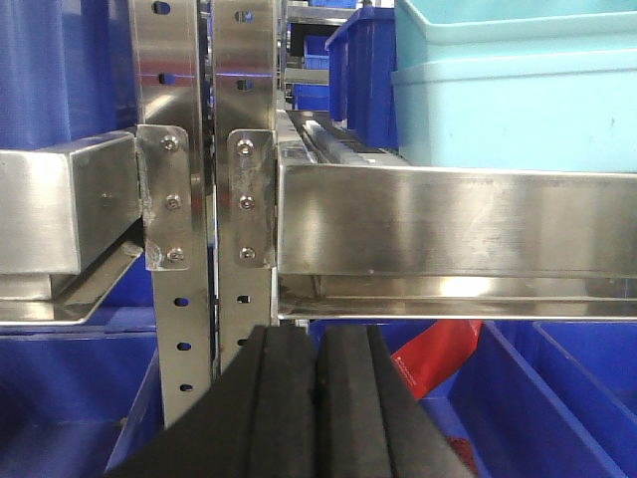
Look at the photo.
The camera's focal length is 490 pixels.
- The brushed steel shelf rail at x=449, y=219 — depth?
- 290 mm
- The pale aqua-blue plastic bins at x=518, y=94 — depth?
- 391 mm
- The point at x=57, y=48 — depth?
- 295 mm
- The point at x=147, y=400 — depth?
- 685 mm
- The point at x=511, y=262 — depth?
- 303 mm
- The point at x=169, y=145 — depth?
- 381 mm
